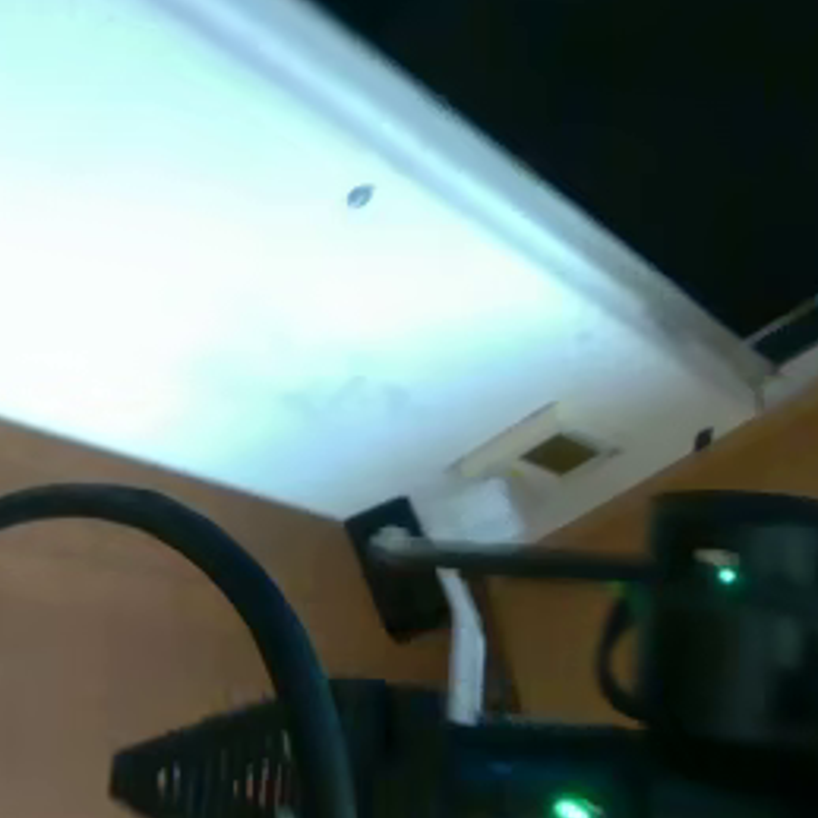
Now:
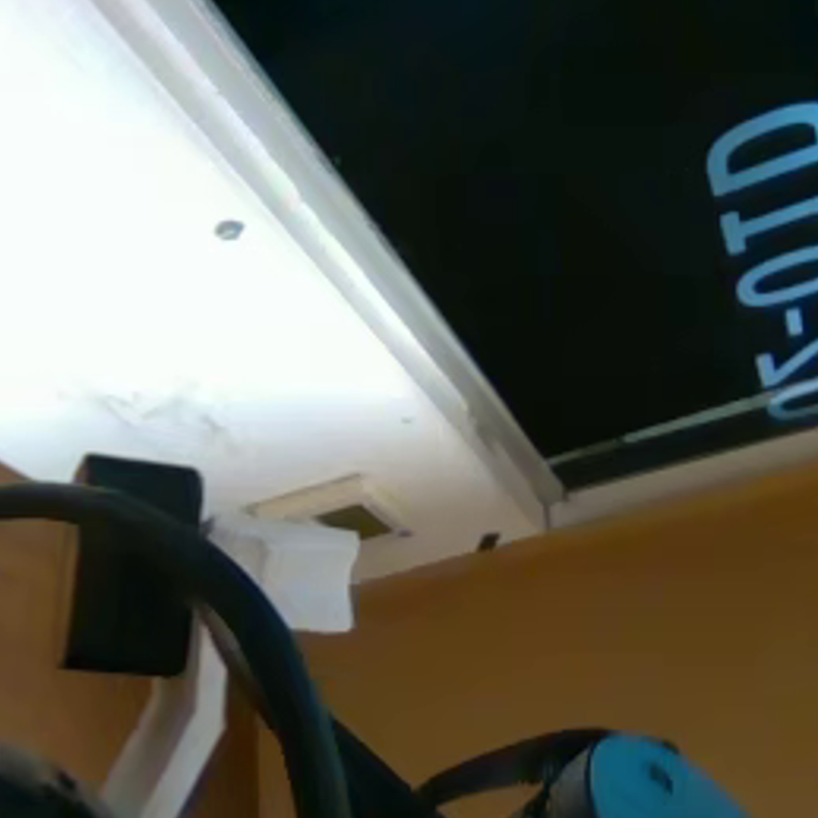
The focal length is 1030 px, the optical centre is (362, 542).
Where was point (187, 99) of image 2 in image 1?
[287, 82]
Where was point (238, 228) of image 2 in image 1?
[368, 192]
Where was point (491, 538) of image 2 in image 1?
[705, 434]
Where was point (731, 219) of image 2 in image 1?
out of view
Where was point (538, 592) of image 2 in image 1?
[769, 476]
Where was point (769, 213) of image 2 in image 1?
out of view
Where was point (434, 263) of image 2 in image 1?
[569, 169]
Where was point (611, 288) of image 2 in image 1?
[762, 137]
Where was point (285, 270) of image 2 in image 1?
[423, 218]
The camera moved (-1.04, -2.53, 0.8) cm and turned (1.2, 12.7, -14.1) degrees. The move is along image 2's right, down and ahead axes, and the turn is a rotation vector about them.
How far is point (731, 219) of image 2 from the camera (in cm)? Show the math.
Same point in image 1: out of view, so can't triangulate
Depth ≈ 76.3 cm
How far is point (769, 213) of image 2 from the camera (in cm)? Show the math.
Same point in image 1: out of view, so can't triangulate
Depth ≈ 75.9 cm
